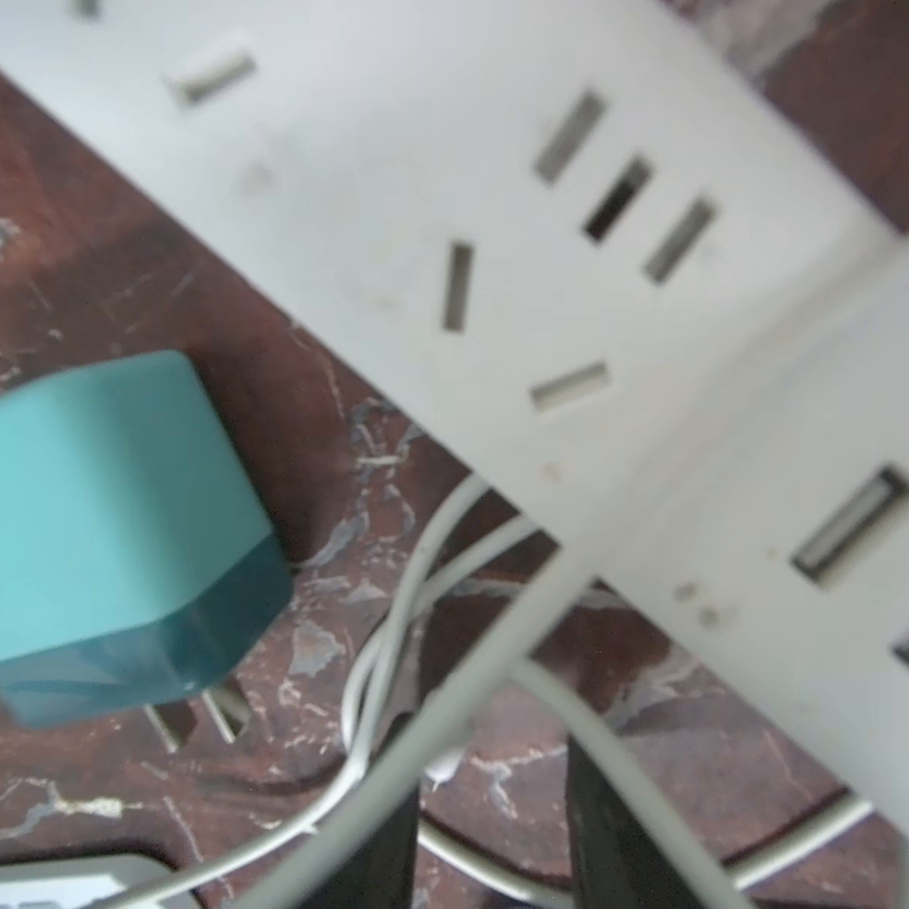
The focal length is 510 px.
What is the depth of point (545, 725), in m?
0.099
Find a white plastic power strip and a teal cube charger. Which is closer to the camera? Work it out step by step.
White plastic power strip: pixel (511, 194), depth ≈ 4.6 cm
Teal cube charger: pixel (76, 513), depth ≈ 6.6 cm
Depths: 4.6 < 6.6
Closer to the camera: white plastic power strip
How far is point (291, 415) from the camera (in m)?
0.086
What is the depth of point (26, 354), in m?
0.090
